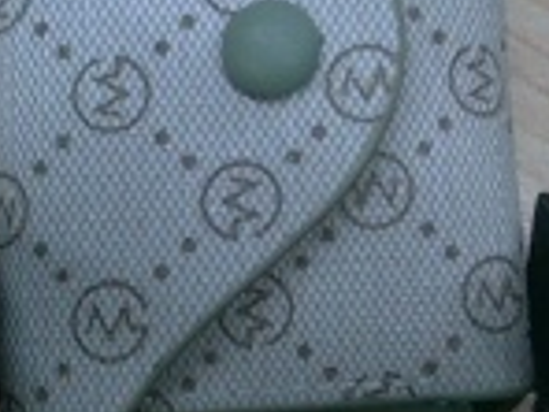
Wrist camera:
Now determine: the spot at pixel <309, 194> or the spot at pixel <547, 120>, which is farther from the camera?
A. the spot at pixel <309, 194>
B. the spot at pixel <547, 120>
B
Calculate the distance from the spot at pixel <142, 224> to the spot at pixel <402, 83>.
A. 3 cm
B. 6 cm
A
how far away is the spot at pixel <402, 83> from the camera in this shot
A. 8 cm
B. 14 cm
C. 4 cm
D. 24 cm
A
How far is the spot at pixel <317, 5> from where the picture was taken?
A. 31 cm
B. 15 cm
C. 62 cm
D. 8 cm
D
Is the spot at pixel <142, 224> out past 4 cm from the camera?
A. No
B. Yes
B
